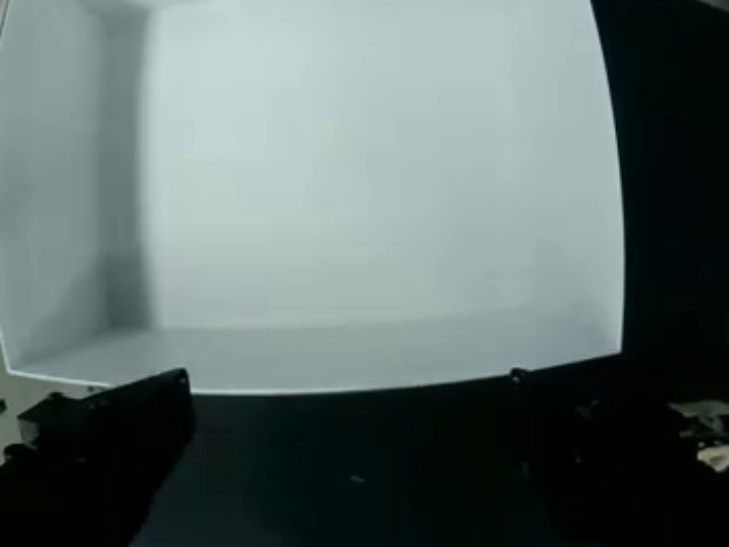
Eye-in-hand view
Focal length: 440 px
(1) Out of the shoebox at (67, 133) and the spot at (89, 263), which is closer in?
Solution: The shoebox at (67, 133)
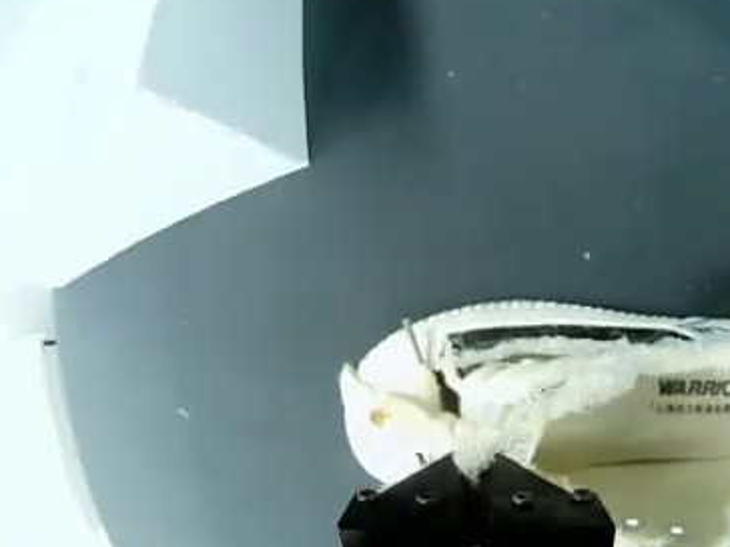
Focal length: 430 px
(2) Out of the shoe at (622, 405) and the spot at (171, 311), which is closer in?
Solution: The shoe at (622, 405)
